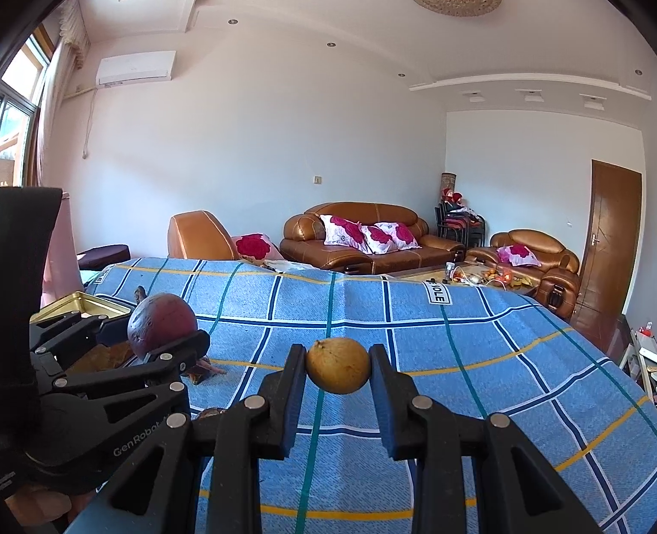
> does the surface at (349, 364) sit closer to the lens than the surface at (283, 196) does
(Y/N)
Y
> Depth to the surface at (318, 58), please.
~2.43 m
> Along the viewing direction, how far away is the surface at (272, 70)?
~2.22 m
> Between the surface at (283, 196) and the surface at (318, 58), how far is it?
~1.82 m
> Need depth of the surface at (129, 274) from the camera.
~0.39 m
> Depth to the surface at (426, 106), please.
~3.52 m
